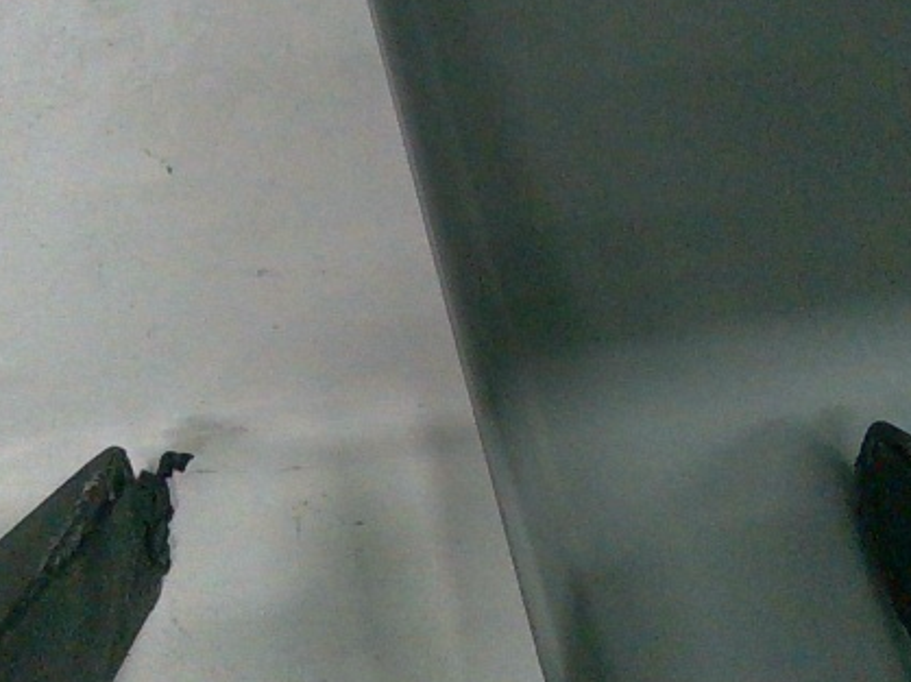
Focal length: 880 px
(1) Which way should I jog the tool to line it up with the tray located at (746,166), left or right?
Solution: Going by the photo, right.
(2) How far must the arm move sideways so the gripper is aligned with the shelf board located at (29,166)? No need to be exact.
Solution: Looks like 7 centimeters left.
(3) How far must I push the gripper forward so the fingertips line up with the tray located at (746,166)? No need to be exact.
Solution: Around 4 centimeters forward.
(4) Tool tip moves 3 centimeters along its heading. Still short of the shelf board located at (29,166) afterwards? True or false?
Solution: true
